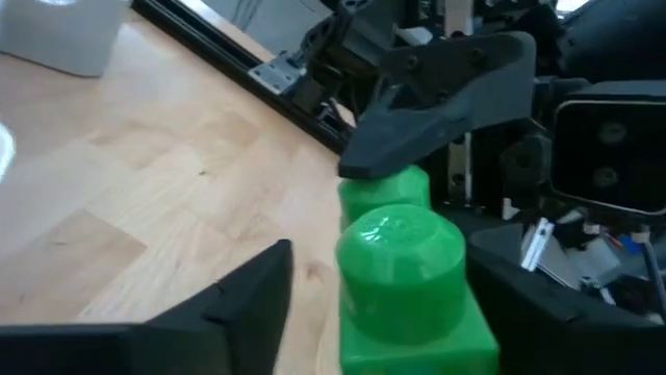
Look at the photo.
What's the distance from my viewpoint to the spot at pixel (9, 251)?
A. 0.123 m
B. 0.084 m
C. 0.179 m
C
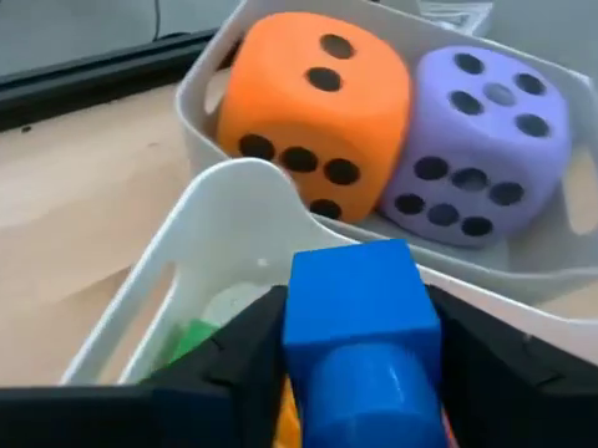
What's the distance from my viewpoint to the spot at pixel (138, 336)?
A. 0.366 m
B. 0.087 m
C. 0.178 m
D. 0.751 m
C
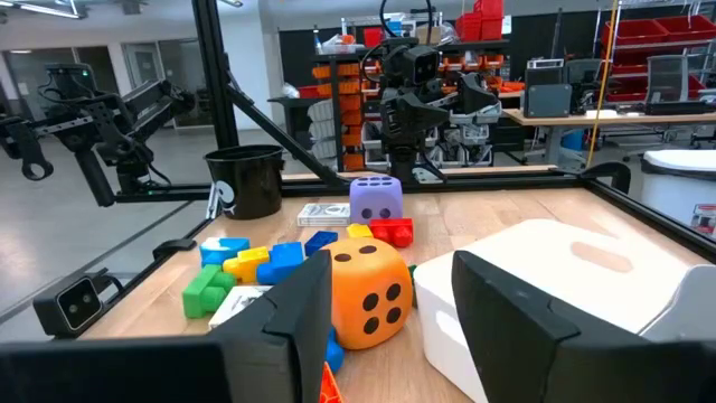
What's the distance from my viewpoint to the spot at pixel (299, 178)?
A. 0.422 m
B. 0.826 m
B
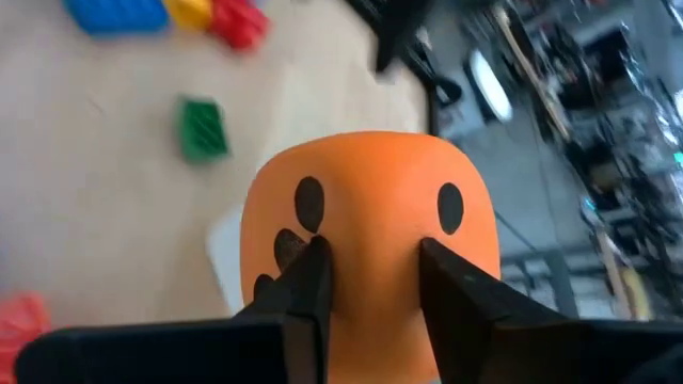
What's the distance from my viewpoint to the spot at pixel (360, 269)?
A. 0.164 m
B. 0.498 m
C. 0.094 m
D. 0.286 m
C
